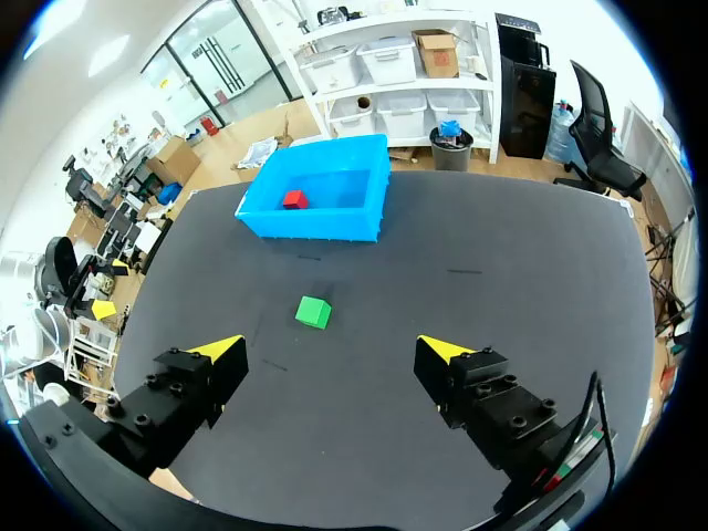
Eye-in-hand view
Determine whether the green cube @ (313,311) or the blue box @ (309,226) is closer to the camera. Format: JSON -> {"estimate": "green cube"}
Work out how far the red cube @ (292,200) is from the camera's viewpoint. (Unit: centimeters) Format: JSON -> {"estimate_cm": 37.5}
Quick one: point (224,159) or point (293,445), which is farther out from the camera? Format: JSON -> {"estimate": "point (224,159)"}
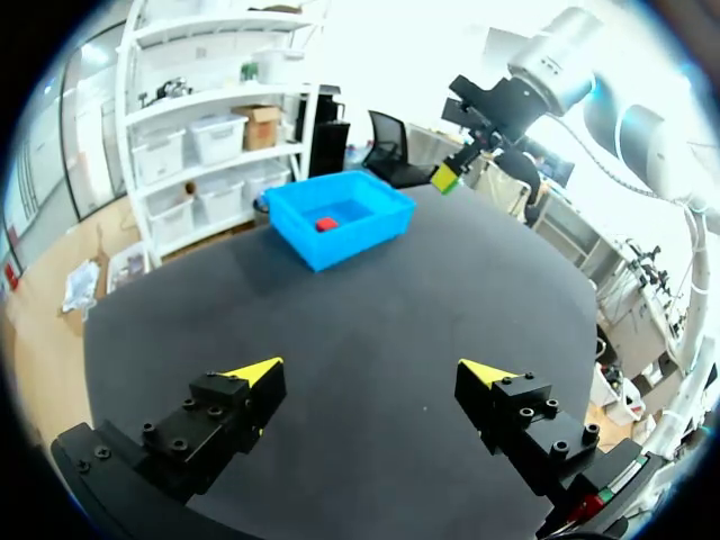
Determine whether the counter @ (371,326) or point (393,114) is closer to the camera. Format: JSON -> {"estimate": "counter @ (371,326)"}
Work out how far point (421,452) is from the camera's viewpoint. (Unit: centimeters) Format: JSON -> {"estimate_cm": 19.9}
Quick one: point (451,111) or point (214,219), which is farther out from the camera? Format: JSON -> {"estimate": "point (451,111)"}
